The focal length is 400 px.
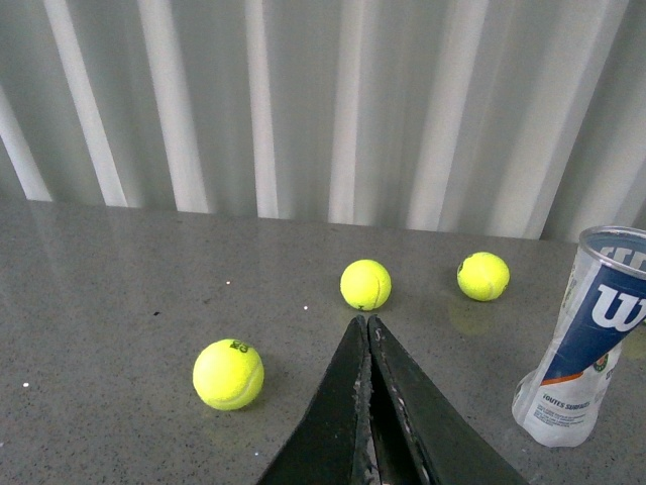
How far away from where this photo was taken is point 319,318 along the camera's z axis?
51.9 centimetres

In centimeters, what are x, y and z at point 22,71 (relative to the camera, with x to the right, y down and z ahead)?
(-49.6, -29.3, 66.1)

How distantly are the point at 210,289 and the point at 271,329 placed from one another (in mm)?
119

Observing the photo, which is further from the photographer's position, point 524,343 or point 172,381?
point 524,343

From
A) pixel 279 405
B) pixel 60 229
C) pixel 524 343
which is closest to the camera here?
pixel 279 405

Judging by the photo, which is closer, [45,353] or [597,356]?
[597,356]

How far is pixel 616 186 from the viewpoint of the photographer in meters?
0.665

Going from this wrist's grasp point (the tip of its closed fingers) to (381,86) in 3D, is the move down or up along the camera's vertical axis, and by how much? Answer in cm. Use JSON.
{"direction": "up", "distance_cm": 27.3}

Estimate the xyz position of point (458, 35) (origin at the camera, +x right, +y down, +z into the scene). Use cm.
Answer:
(19.6, -30.6, 57.5)

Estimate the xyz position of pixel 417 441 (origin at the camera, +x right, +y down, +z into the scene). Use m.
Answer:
(0.015, 0.030, 0.062)

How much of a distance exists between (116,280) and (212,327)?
0.180 metres

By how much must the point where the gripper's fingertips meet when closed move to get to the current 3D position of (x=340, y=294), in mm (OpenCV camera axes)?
(17, 43, 464)

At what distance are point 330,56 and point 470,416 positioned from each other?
20.61 inches

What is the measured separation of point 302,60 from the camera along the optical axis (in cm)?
62.0

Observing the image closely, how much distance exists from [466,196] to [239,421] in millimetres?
542

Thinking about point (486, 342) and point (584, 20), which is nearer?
point (486, 342)

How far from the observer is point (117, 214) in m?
0.735

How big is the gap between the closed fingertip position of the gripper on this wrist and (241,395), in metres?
0.306

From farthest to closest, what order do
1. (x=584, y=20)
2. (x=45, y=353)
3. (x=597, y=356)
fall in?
1. (x=584, y=20)
2. (x=45, y=353)
3. (x=597, y=356)

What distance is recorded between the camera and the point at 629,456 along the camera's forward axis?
0.378m

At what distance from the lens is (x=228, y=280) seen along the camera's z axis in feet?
1.901

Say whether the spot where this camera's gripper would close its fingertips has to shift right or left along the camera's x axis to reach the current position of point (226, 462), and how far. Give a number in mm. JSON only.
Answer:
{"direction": "left", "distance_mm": 93}

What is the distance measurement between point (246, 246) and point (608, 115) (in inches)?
24.25

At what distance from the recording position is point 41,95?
0.689 meters

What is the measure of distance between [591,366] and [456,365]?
16.2cm

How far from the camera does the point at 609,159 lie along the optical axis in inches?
25.89

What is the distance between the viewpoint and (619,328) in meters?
0.294
